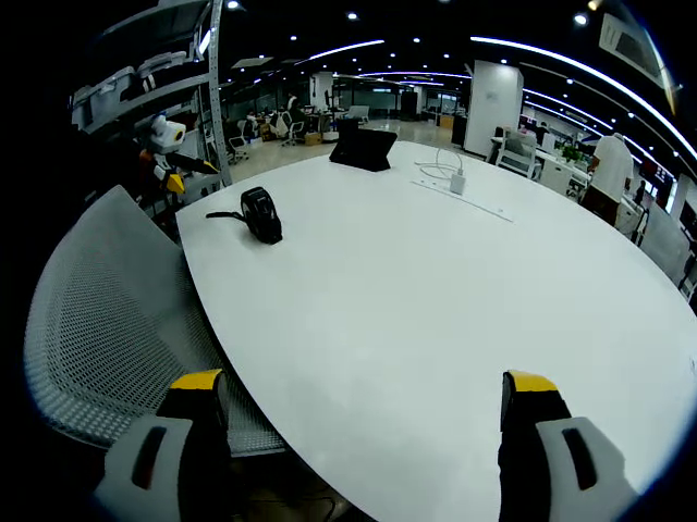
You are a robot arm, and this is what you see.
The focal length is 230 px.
Q1. distance point <449, 141> and the tape measure @ <261, 212>
Measure in metres. Answer in JSON.
A1. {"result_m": 5.99}

Q2. What's the range from the camera to point <506, 352>, in metres? Answer in JSON.
A2. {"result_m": 0.22}

Q3. Pick the farther one: the tape measure @ <261, 212> or point <449, 141>. Answer in JSON.
A3. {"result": "point <449, 141>"}

Q4. What distance separates point <186, 120> from the camera, in metres? Answer in JSON.
A4. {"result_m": 0.89}

Q5. Report the depth value at point <340, 98>. Measure in metres. Answer in JSON.
A5. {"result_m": 5.13}

Q6. Tell me how far it is between point <338, 94> and point <293, 106>. Measure in metres. Answer in JSON.
A6. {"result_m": 1.42}

Q7. What's the z-distance of point <293, 106> from the camera, in metres? Answer in JSON.
A7. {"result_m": 4.56}

